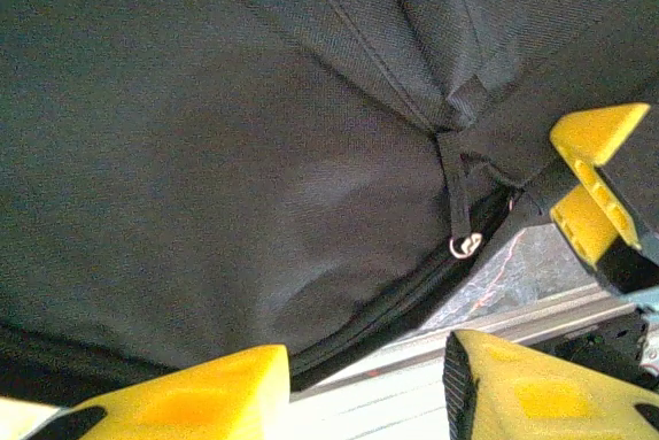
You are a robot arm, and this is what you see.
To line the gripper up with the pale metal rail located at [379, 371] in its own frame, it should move 0.4 inches right and 8.5 inches down.
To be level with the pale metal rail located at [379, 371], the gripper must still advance 7.5 inches.
